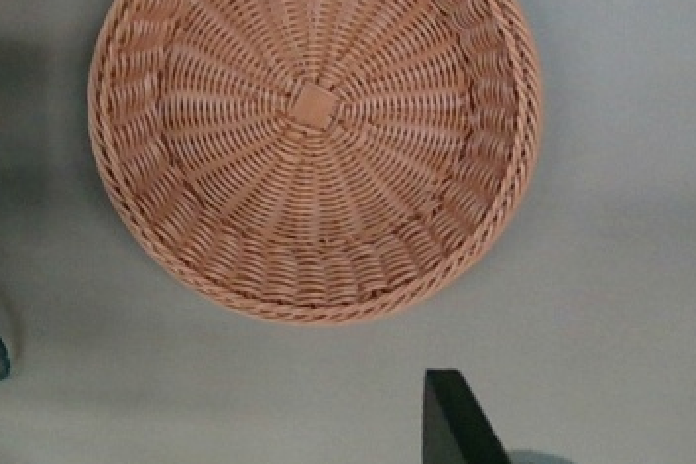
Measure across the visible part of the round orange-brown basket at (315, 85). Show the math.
Real span ~ 29.0 cm
Opposite edges: (89, 104), (539, 104)
Span in the image = 539 - 89 = 450 px
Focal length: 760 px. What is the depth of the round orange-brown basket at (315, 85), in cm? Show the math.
Depth = focal length * real span / span in the image = 760 * 29.0 / 450 = 49.0 cm
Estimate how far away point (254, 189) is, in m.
0.548
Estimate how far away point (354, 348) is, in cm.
59.3
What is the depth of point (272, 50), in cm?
52.1
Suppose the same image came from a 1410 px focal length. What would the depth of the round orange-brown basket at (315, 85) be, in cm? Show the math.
Depth = focal length * real span / span in the image = 1410 * 29.0 / 450 = 90.9 cm
